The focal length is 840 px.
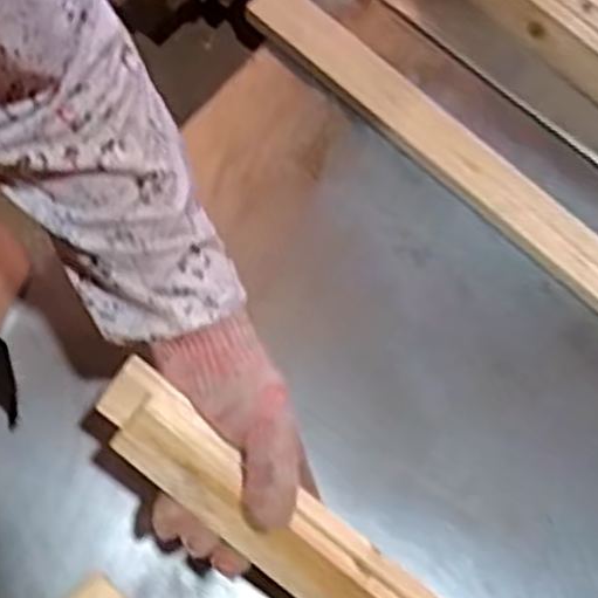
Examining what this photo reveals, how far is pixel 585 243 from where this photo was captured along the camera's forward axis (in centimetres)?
65.1

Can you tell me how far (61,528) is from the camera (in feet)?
1.792

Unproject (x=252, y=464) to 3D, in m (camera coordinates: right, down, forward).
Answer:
(-0.025, 0.089, 0.443)

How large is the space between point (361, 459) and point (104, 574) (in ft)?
0.640

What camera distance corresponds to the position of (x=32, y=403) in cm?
57.6

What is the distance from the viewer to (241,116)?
682 millimetres

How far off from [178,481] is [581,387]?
0.309m

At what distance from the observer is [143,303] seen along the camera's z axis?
447mm

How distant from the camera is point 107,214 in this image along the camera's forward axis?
16.81 inches

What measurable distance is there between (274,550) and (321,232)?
269 millimetres

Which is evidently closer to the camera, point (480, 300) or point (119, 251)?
point (119, 251)

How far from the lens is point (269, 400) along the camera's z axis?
455mm

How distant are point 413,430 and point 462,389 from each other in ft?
0.153

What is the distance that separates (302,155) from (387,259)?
0.345 ft

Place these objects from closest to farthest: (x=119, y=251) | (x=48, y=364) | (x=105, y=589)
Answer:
(x=119, y=251)
(x=105, y=589)
(x=48, y=364)

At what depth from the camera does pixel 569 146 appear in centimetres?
69.7

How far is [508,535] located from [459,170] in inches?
10.67

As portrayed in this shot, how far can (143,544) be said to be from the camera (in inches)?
21.72

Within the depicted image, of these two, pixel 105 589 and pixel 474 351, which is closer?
pixel 105 589

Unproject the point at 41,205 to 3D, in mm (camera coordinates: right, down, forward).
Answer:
(-130, -46, 426)

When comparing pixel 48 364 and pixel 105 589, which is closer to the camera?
pixel 105 589

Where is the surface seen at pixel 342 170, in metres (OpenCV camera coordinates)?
(0.031, -0.094, 0.670)

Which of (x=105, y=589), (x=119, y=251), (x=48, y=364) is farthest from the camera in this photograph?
(x=48, y=364)
